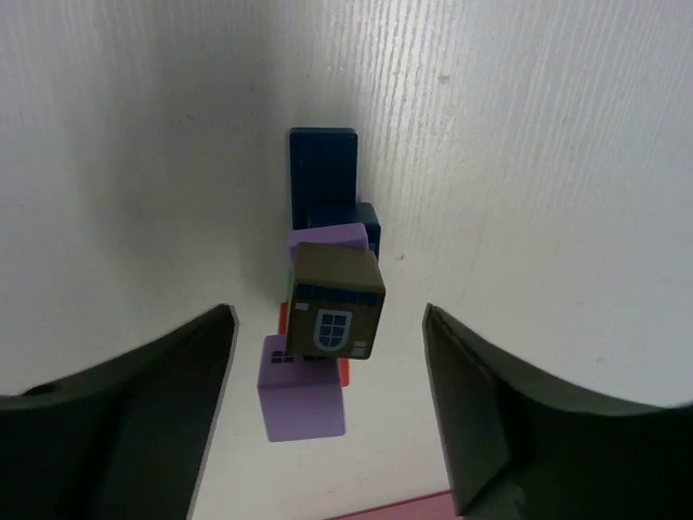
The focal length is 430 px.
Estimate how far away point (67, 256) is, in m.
0.214
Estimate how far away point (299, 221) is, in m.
0.202
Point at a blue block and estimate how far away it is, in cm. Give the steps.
Pixel: (323, 154)
Edge pixels: (291, 178), (356, 178)
Size in the image = 356 − 291 = 65 px
Physical size ≈ 2.9 cm
Distance from the camera = focal length × physical size ÷ size in the image = 430 × 2.9 ÷ 65 = 19.2 cm
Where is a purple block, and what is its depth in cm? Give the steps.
Pixel: (299, 389)
Edge pixels: (258, 390), (338, 382)
Size in the image = √((338 − 258)² + (390 − 382)²) = 80 px
Physical size ≈ 2.8 cm
Distance from the camera = focal length × physical size ÷ size in the image = 430 × 2.8 ÷ 80 = 15.1 cm
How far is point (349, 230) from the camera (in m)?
0.162
